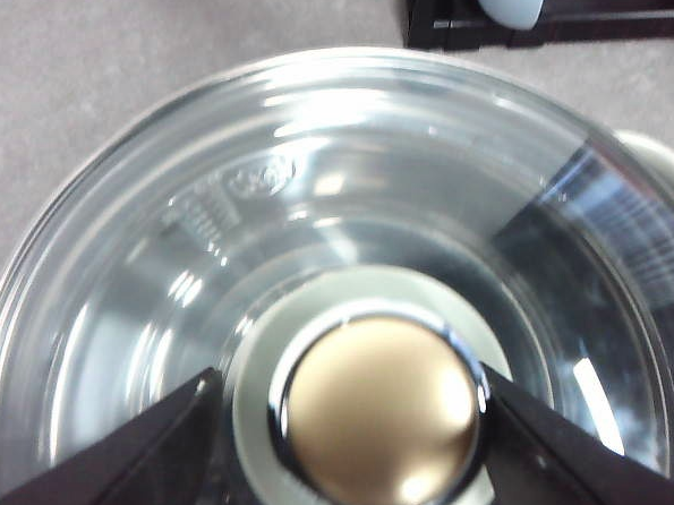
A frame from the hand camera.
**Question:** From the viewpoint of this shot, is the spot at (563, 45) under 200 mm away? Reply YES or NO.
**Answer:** NO

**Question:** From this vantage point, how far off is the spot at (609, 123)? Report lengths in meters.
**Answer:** Somewhere near 0.339 m.

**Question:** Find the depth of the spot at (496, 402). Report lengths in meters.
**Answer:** I'd estimate 0.106 m.

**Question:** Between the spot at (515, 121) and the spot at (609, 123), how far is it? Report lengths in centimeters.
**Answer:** roughly 19.6 cm

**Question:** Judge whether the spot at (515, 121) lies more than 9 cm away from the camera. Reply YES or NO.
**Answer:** YES

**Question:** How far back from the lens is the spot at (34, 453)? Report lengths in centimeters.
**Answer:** Maybe 16.9 cm.

